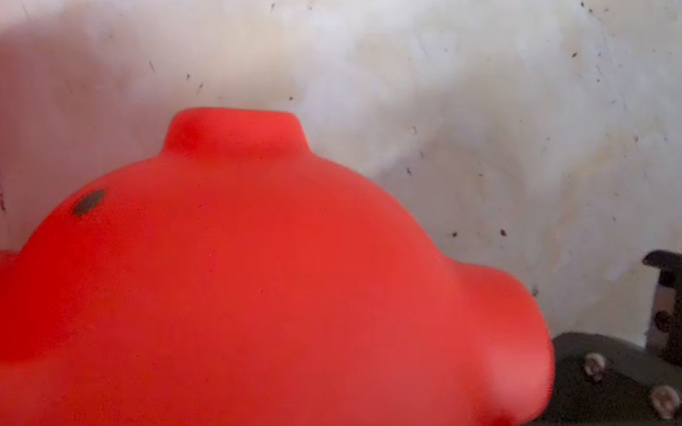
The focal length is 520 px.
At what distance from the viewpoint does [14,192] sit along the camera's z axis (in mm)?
135

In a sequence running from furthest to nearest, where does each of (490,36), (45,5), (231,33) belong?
(490,36) → (231,33) → (45,5)

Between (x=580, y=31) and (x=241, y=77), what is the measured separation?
6.43 inches

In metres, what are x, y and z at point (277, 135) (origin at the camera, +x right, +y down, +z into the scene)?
(-0.013, -0.015, 0.105)

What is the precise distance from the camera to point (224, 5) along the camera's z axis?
168mm

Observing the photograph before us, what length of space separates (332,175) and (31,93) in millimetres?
100

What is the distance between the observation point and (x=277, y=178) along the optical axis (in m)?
0.092

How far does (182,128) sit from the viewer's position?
0.329ft

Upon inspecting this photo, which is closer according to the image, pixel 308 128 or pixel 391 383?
pixel 391 383

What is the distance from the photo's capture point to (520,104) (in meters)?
0.235

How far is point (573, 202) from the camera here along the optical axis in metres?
0.249

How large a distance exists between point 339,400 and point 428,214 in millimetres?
137

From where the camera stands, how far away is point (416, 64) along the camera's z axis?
209 millimetres

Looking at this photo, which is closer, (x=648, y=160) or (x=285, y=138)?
(x=285, y=138)

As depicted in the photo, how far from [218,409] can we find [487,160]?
0.575ft

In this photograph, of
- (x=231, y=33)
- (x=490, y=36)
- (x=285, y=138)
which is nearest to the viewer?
(x=285, y=138)

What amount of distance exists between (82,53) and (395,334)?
121 millimetres

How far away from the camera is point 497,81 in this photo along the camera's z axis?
229 millimetres

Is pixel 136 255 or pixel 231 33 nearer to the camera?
pixel 136 255

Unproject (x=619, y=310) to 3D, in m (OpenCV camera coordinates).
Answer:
(0.115, 0.037, 0.261)

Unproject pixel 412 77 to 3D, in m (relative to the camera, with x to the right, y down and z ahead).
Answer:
(0.026, -0.049, 0.208)

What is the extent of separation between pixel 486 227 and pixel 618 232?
0.240ft

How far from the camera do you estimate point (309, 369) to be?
78 millimetres
